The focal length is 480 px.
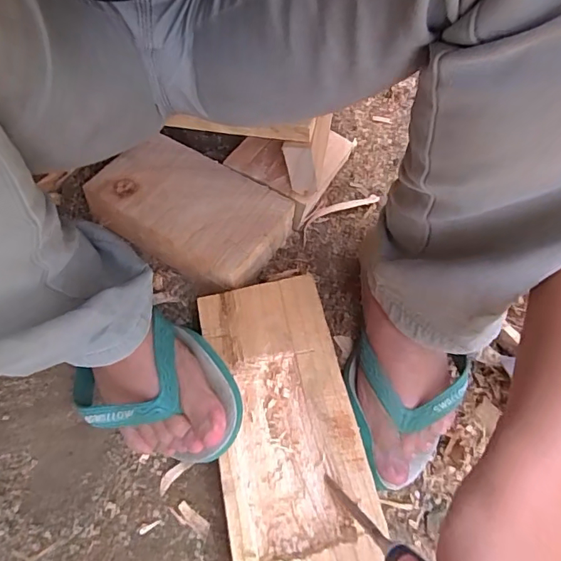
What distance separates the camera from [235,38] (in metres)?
0.288

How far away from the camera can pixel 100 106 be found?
30.5 centimetres

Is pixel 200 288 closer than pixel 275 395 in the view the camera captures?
No

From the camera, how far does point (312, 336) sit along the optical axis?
46.3cm

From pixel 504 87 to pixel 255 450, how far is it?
1.153 feet

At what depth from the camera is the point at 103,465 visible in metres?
0.458

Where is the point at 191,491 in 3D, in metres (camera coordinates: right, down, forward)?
(-0.080, 0.180, 0.451)

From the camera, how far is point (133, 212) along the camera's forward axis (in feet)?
1.624

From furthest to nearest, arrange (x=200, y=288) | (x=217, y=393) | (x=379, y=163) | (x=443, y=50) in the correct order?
(x=379, y=163), (x=200, y=288), (x=217, y=393), (x=443, y=50)

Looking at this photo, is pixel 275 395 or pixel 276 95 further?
pixel 275 395

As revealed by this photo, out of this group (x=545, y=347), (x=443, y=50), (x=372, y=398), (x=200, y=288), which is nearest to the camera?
(x=443, y=50)

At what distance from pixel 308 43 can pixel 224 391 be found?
278 millimetres

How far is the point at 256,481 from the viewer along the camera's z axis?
42.1cm

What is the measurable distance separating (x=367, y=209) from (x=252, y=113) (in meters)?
0.265

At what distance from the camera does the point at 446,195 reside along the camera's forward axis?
0.268 meters

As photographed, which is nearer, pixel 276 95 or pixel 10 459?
pixel 276 95

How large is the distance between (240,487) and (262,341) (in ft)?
0.385

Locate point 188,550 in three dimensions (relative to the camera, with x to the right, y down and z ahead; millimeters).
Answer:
(-77, 217, 433)

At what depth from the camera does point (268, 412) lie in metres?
0.444

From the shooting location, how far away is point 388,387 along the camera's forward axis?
0.451m

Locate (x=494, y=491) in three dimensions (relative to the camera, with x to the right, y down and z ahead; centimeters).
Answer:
(9.6, 9.2, 24.0)

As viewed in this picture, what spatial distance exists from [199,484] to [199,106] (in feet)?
1.090

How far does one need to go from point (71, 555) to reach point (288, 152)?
15.73 inches
